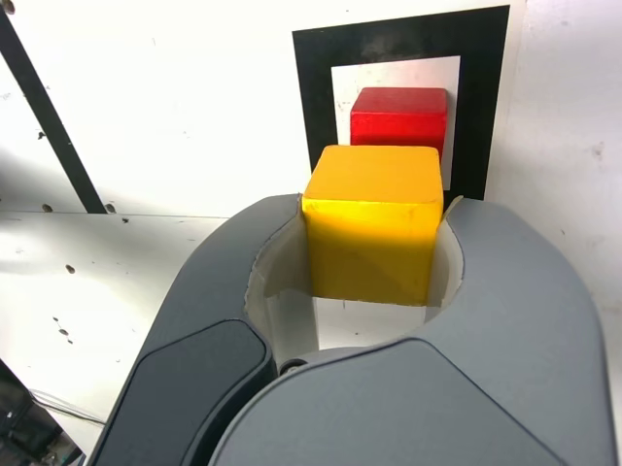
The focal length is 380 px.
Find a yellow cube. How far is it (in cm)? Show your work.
Pixel: (374, 223)
Edges: (306, 225), (439, 225)
Span in pixels = 439 - 306 = 133 px
Physical span ~ 3.6 cm
Distance = focal length * physical span / span in pixels = 380 * 3.6 / 133 = 10.3 cm
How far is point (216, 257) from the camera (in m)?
0.093
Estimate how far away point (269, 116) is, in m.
0.215
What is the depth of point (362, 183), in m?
0.110
